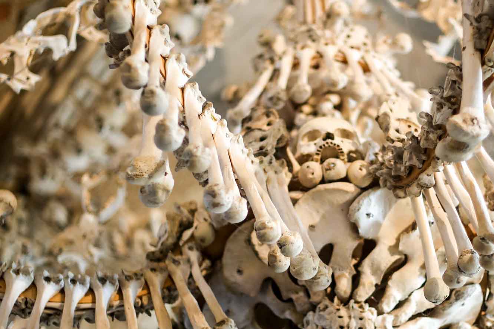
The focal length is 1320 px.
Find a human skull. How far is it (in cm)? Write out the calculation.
Position in the image: (328, 141)
Edges: (296, 140), (359, 142)
Apparent span = √((359 - 296)² + (142 - 140)²) = 63 px
Physical span ≈ 14.5 cm
Distance = focal length × physical span / apparent span = 1320 × 14.5 / 63 = 303.8 cm
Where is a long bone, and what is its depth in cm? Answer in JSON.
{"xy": [471, 58], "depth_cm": 228.1}
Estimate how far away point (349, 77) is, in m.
3.293
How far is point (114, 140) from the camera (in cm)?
399.4
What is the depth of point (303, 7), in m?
3.633
